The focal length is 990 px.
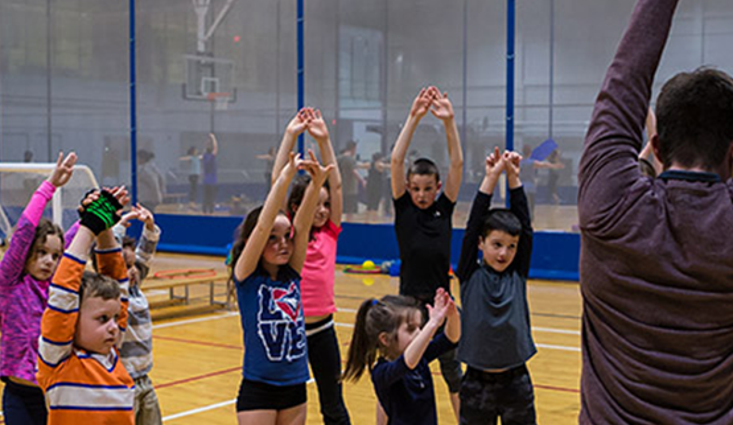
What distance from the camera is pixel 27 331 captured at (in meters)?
3.74

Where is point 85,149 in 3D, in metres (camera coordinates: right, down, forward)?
(-4.51, -1.01, 15.80)

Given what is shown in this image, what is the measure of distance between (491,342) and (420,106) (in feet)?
3.58

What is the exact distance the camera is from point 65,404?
3.01 meters

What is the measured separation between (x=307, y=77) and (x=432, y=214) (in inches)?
376

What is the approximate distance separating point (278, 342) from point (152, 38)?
1235cm

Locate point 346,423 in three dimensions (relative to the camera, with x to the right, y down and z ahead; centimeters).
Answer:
(-8, 89, 417)

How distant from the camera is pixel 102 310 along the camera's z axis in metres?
3.04

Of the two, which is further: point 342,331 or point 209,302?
point 209,302

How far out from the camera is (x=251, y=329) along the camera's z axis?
350cm

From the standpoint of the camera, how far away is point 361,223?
42.1 feet

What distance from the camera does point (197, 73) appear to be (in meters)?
14.6

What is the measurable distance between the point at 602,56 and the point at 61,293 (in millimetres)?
10354

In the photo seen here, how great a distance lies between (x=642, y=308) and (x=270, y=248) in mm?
2060

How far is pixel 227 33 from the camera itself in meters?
14.4

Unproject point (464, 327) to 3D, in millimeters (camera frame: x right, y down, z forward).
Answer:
(378, 447, 3823)

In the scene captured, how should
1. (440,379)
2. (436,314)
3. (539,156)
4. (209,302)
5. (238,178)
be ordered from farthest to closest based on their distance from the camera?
(238,178) > (539,156) > (209,302) > (440,379) > (436,314)

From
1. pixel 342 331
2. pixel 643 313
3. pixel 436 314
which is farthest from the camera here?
pixel 342 331

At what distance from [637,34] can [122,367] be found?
7.08ft

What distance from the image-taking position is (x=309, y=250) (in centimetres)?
439

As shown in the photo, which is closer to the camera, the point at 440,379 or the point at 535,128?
the point at 440,379

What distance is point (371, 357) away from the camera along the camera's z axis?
11.0ft

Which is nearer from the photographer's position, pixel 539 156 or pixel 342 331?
pixel 342 331
